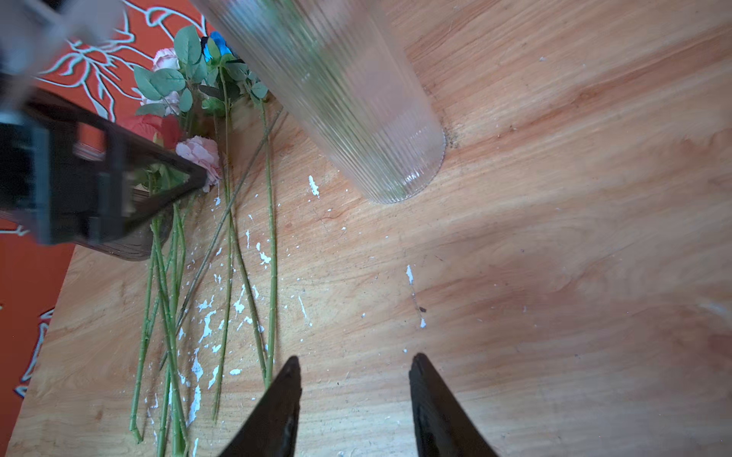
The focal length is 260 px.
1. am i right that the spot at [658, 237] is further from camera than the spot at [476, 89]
no
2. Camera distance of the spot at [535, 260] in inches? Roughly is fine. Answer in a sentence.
From where the picture was taken, the spot at [535, 260] is about 6 inches away.
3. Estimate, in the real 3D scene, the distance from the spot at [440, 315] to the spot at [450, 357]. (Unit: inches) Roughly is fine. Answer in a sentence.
The actual distance between the spot at [440, 315] and the spot at [450, 357] is close to 1 inch.
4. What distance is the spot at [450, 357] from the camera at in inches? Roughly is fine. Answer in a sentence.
The distance between the lens and the spot at [450, 357] is 6 inches.
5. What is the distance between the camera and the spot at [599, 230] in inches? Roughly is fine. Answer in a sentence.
The spot at [599, 230] appears at a camera distance of 6 inches.
